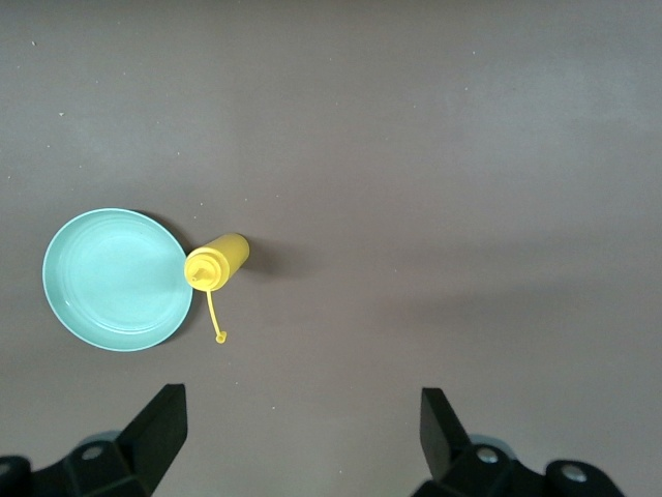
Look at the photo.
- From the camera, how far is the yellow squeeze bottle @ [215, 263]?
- 0.412 m
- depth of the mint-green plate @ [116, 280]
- 0.553 m
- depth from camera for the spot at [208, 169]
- 0.536 m
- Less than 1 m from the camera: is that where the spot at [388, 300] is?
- yes
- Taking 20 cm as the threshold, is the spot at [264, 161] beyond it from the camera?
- yes
